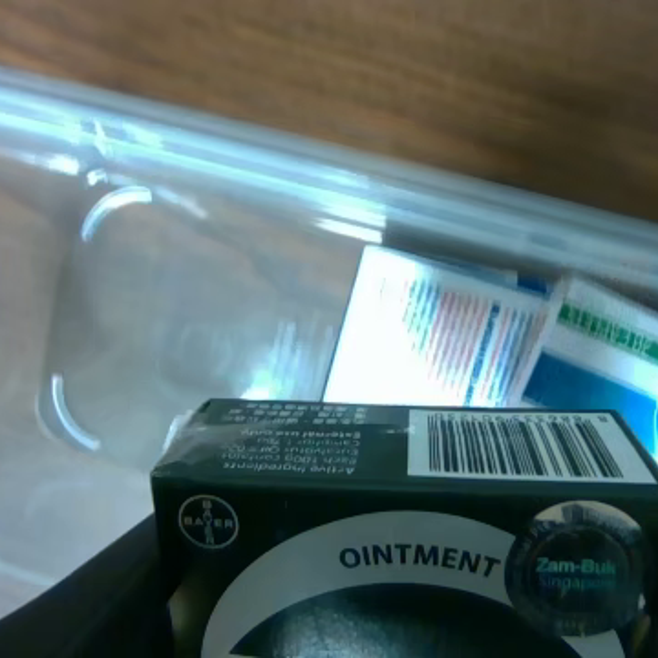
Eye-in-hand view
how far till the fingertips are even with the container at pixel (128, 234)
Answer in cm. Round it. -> Roughly 14 cm.
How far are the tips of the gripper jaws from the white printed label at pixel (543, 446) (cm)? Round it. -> Around 3 cm, I'd say.
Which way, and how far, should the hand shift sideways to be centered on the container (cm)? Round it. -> About 11 cm to the left, I think.
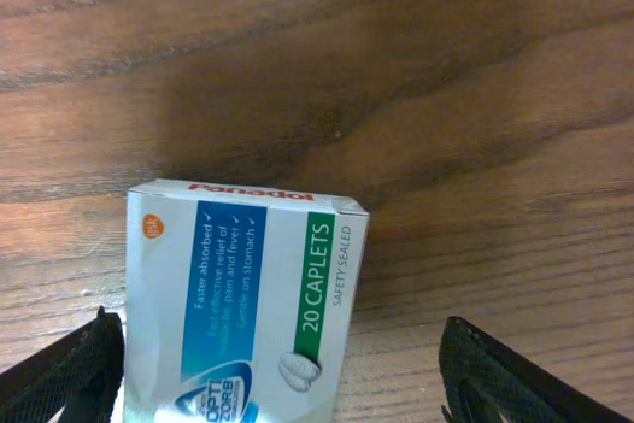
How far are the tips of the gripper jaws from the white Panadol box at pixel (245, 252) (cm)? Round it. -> Around 3 cm, I'd say.
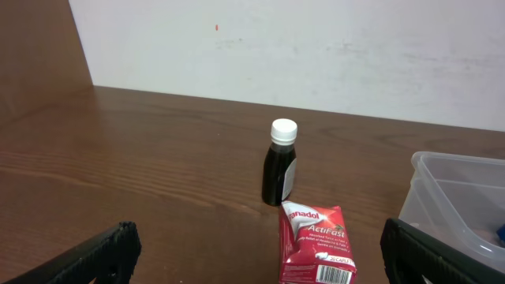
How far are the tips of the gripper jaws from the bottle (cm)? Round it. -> Around 22 cm, I'd say.
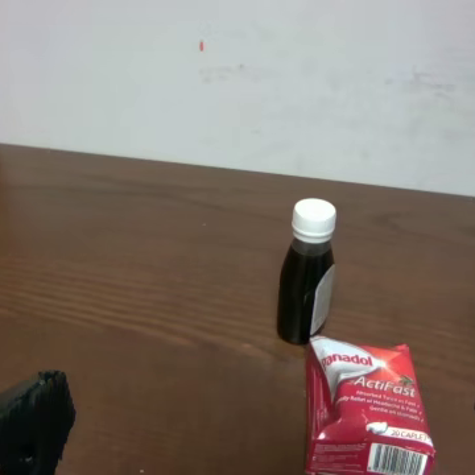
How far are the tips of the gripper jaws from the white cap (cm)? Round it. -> Around 21 cm, I'd say.
